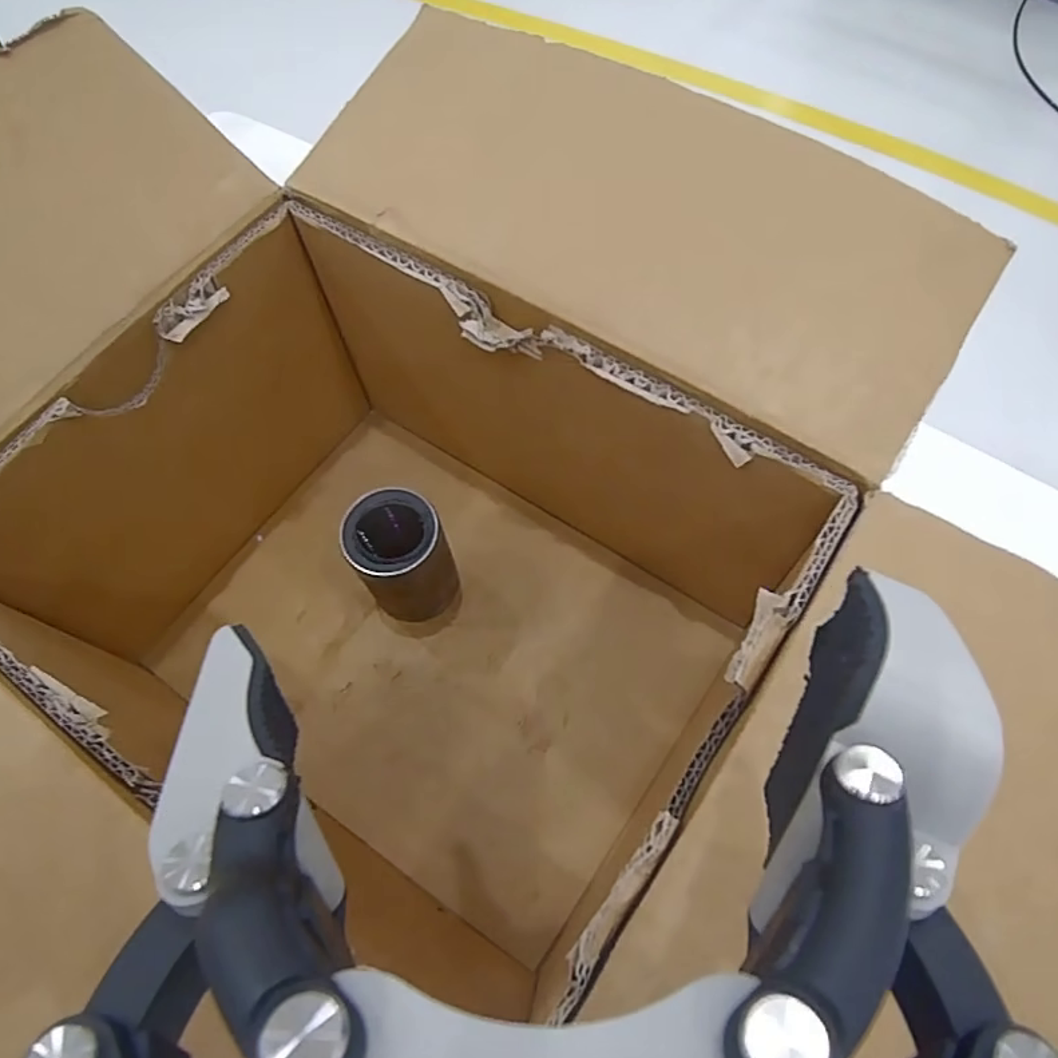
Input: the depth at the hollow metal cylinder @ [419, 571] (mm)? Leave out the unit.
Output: 320
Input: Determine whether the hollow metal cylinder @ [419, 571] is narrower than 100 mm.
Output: yes
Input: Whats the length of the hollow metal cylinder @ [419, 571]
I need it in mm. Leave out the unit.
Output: 76
